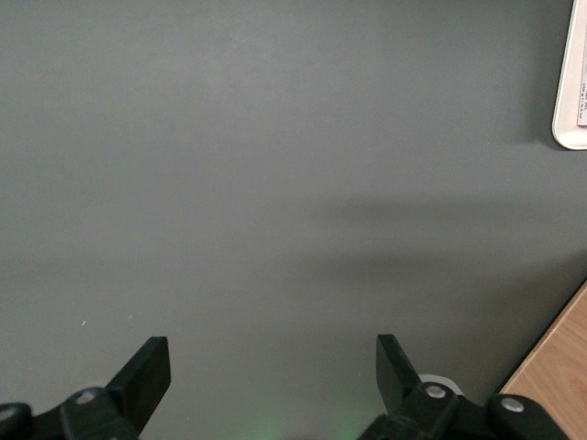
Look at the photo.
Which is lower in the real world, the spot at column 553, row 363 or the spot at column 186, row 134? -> It's the spot at column 186, row 134.
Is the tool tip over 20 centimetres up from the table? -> yes
